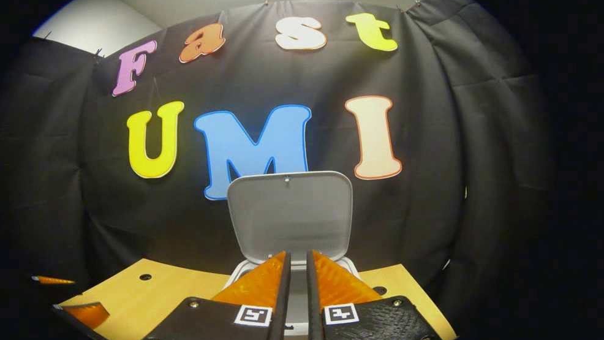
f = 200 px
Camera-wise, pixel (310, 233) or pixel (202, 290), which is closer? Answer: Pixel (310, 233)
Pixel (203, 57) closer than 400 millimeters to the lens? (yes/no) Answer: No
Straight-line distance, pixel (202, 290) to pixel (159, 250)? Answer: 288 millimeters
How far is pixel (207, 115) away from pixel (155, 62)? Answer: 478 millimeters
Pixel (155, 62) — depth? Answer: 543 millimeters
